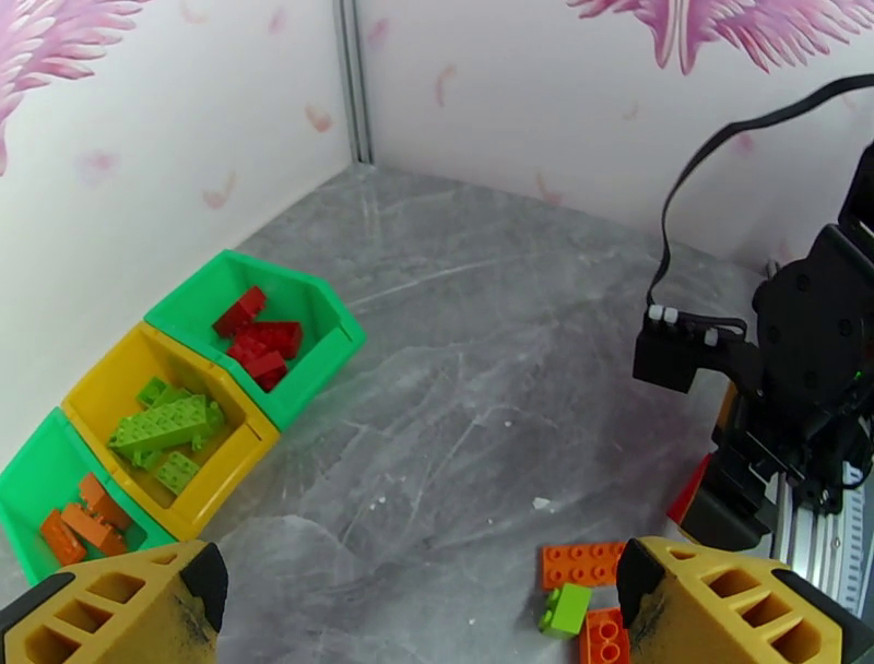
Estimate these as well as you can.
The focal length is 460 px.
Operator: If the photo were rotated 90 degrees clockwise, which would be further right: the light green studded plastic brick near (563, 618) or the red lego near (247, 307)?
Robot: the red lego
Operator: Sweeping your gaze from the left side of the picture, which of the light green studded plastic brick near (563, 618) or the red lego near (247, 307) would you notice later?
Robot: the light green studded plastic brick
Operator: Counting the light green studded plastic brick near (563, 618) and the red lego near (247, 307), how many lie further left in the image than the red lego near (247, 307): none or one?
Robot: none
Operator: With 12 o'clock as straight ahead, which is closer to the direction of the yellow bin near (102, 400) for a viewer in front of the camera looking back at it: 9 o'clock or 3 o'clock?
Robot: 3 o'clock
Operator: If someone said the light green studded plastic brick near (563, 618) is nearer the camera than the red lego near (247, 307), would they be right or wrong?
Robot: right
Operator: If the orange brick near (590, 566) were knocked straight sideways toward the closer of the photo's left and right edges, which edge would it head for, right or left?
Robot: right
